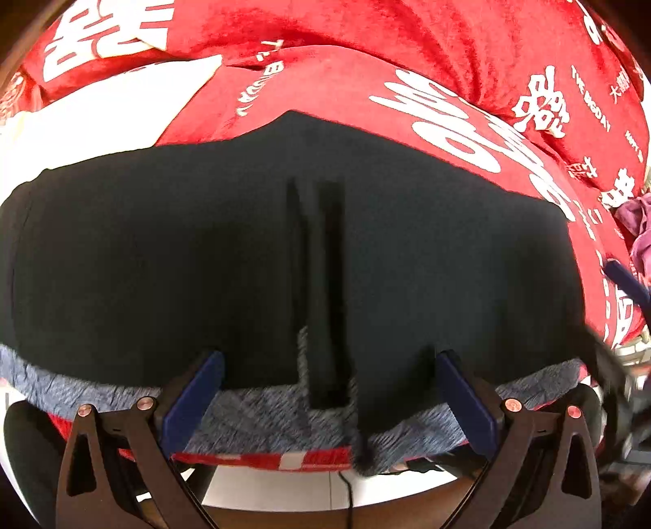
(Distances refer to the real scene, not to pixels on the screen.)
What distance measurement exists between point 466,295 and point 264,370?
0.117 m

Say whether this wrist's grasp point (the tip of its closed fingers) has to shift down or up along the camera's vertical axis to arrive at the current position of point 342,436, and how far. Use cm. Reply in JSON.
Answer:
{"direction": "down", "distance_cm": 4.3}

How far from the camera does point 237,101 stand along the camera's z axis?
24.4 cm

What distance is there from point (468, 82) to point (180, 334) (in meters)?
0.544

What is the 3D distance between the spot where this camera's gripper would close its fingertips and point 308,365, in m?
0.022

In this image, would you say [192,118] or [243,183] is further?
[192,118]

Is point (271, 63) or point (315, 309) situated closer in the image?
point (315, 309)

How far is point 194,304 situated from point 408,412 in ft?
0.390

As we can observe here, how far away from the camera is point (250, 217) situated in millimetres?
126

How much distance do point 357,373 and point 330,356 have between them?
0.015 m

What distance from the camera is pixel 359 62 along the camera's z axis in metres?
0.277

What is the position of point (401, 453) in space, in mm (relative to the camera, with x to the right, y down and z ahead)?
(38, 90, 101)

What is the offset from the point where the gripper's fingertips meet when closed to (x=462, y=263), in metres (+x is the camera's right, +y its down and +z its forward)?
(0.080, -0.042, 0.002)

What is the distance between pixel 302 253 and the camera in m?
0.124

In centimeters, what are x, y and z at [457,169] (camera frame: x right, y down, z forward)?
(9.6, -7.9, 15.6)

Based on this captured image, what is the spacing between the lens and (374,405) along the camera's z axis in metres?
0.108

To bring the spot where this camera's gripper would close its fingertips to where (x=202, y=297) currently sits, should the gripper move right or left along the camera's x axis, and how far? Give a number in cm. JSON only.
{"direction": "left", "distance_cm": 6.1}

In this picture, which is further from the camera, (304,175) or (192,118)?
(192,118)

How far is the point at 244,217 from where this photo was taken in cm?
12.6

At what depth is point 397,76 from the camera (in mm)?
293

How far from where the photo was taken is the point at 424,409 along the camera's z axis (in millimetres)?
108

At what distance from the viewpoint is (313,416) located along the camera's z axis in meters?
0.106

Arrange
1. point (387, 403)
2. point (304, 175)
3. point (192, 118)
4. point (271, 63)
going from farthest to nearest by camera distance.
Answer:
point (271, 63)
point (192, 118)
point (304, 175)
point (387, 403)

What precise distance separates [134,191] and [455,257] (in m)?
0.199

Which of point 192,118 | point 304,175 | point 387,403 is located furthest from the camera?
point 192,118

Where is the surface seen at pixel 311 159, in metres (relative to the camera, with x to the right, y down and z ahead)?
(-0.010, -0.072, 0.142)

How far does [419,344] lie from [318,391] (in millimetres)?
55
